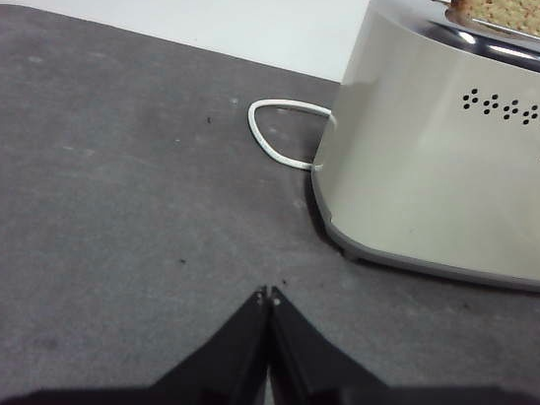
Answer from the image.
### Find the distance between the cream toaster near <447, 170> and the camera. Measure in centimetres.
Roughly 29.6 cm from the viewpoint.

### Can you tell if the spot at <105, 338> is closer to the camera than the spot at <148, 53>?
yes

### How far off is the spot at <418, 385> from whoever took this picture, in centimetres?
The camera is 27.0 cm from the spot at <418, 385>.

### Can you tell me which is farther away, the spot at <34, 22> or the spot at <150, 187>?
Looks like the spot at <34, 22>.

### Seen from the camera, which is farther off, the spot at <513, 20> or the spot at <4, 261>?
the spot at <513, 20>

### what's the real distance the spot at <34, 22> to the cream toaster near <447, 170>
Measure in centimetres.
It comes to 60.6 cm.

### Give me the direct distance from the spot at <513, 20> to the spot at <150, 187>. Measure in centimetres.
roughly 31.2 cm

